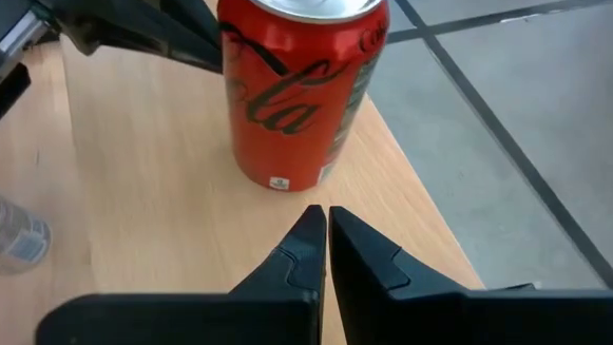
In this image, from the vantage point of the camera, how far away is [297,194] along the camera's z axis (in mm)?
209

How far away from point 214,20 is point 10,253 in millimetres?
261

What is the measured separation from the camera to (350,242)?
7.9 cm

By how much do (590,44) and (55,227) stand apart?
245.7 cm

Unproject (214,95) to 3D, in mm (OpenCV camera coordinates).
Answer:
(-64, -53, 236)

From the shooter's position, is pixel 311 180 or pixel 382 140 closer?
pixel 311 180

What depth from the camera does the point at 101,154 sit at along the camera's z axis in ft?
0.678

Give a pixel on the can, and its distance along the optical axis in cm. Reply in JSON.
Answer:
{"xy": [298, 83], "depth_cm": 13.2}

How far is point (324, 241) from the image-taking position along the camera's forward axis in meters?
0.081

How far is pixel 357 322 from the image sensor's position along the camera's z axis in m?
0.075

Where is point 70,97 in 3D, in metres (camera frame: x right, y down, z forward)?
(-0.157, -0.050, 0.223)

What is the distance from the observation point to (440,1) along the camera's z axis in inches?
74.16

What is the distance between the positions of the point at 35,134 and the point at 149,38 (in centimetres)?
30.0

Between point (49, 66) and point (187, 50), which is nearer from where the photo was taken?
point (187, 50)

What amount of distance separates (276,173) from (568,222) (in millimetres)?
1566

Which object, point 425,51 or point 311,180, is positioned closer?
point 311,180

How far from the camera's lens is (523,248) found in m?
1.282

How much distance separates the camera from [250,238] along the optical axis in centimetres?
19.5
